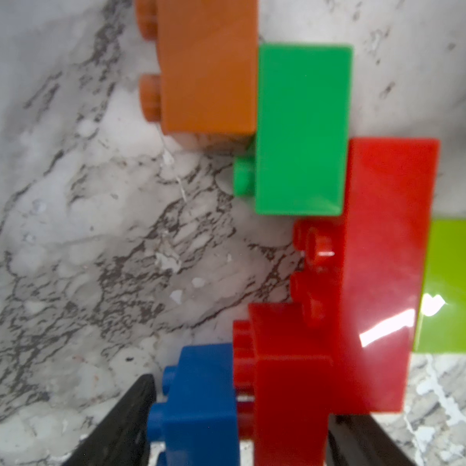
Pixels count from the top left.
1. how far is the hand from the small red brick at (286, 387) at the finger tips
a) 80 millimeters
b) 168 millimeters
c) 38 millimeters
c)
